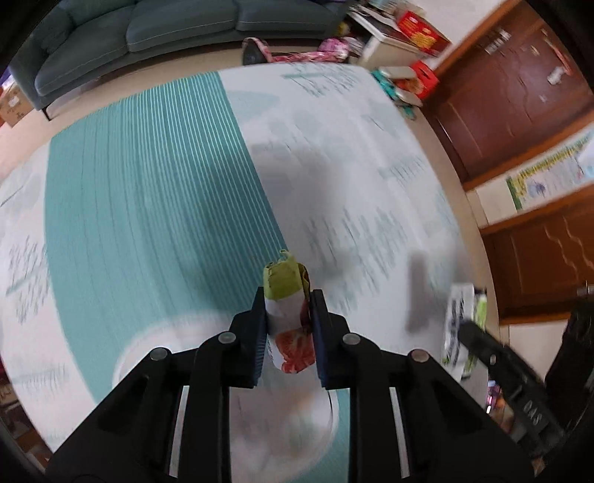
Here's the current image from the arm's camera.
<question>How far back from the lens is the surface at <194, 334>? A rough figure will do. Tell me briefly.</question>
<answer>The camera is 16 cm from the surface at <194, 334>.</answer>
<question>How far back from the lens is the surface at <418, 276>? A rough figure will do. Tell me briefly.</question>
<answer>The camera is 23 cm from the surface at <418, 276>.</answer>
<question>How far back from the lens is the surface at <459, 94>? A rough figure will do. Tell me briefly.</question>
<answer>The camera is 131 cm from the surface at <459, 94>.</answer>
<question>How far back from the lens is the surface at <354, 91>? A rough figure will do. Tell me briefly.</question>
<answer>The camera is 28 cm from the surface at <354, 91>.</answer>
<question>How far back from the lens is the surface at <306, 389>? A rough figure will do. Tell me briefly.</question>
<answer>The camera is 17 cm from the surface at <306, 389>.</answer>
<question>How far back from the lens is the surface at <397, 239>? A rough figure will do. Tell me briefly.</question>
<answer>The camera is 23 cm from the surface at <397, 239>.</answer>
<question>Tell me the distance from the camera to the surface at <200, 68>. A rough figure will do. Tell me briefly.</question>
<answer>Estimated at 106 cm.</answer>
